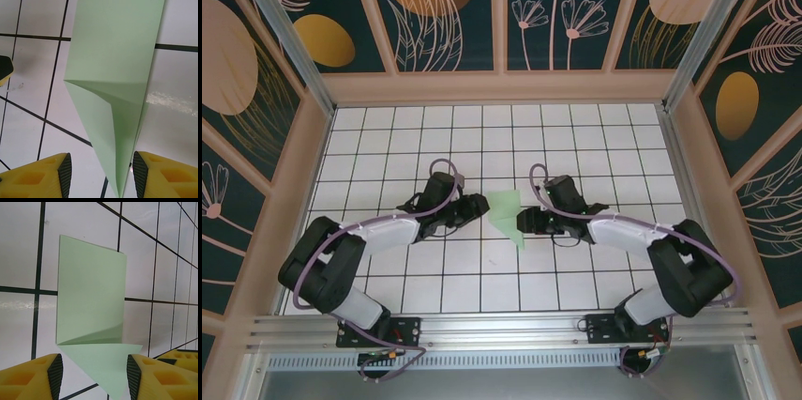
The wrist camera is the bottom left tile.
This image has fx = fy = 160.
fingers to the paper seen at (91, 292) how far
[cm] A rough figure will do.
9 cm.
